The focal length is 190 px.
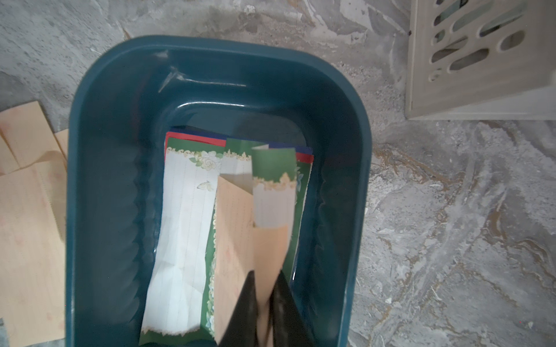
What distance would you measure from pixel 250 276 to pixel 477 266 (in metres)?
0.235

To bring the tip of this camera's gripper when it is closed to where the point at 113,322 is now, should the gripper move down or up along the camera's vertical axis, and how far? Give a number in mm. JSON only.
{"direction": "down", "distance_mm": 51}

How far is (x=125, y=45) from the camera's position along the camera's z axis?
0.338 feet

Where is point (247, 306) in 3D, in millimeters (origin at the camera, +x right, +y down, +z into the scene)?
(-7, 45, 70)

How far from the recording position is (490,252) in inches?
7.24

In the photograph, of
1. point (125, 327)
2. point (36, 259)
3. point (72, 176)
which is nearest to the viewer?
point (72, 176)

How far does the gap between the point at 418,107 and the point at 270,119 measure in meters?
0.122

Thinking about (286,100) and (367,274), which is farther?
(367,274)

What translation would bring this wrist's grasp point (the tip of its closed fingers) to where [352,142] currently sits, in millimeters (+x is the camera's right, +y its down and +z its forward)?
(51, -66, 20)

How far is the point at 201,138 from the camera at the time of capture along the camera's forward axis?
159mm

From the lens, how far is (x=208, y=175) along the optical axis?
0.160 m

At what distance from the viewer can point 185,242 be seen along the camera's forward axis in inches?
6.48

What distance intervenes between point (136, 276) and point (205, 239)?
5.7 centimetres

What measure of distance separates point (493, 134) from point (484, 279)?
128 millimetres

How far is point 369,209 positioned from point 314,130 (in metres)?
0.087

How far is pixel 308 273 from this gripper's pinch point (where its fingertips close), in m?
0.086

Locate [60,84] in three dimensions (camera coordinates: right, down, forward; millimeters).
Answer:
(-180, -71, 169)

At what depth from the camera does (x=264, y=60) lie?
0.352 ft

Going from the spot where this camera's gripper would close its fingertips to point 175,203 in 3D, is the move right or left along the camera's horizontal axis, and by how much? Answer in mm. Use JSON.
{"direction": "left", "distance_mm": 77}

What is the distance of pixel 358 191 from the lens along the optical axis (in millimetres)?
109

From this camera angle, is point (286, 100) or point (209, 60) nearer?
point (209, 60)

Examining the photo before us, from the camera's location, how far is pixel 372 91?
0.170 metres

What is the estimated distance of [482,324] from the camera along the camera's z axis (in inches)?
7.48

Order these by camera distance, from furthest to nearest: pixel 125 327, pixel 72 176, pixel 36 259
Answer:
pixel 36 259 > pixel 125 327 > pixel 72 176

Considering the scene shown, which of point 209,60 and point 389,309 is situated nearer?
point 209,60

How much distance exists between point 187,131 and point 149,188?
53 millimetres

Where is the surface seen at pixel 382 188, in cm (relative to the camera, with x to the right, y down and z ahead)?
(10.6, 1.5, 17.8)
